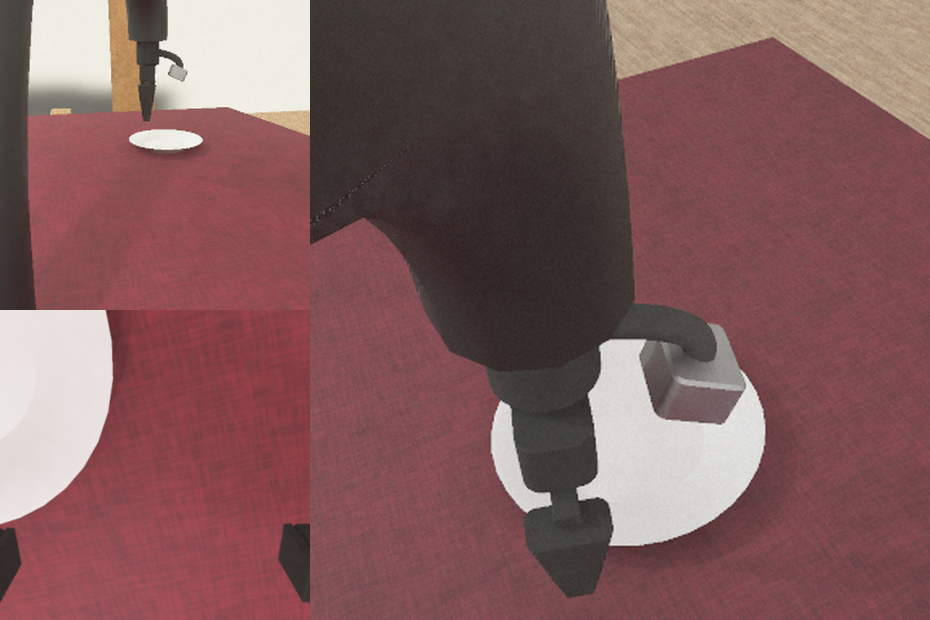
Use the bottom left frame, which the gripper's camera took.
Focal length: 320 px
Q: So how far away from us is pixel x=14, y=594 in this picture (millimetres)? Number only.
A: 223
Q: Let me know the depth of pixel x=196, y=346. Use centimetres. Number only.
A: 16.1
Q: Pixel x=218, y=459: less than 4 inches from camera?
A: No.
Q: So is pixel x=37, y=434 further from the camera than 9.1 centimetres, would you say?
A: Yes.
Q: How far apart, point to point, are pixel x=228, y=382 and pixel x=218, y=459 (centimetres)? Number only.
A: 4.4
